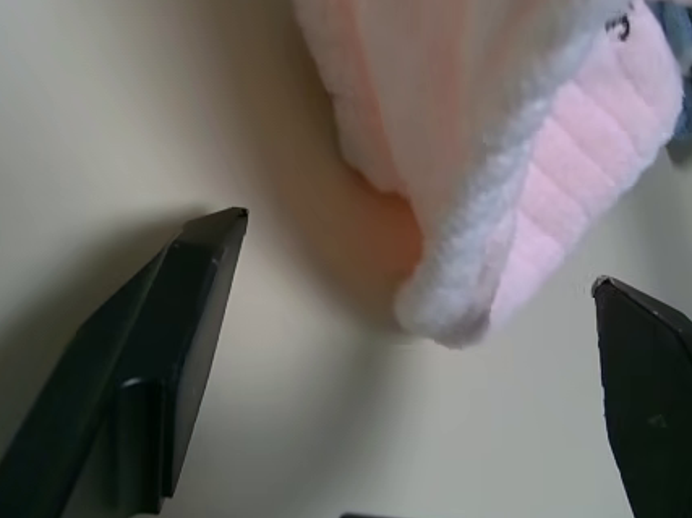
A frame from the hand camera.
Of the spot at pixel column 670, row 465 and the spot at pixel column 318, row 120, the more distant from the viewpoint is the spot at pixel column 318, row 120.
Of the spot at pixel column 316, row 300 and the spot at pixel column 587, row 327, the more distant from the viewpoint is the spot at pixel column 587, row 327.
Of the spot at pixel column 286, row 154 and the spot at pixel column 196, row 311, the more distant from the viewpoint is the spot at pixel column 286, row 154.
